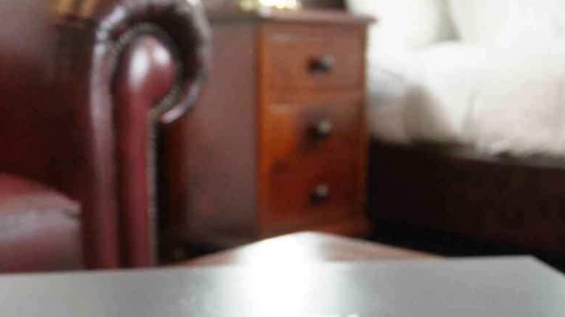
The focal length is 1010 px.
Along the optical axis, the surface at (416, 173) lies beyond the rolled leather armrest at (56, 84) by 1.07 metres.
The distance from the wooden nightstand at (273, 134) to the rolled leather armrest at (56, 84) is 0.81 metres.
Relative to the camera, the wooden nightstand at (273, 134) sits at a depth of 2.35 metres.
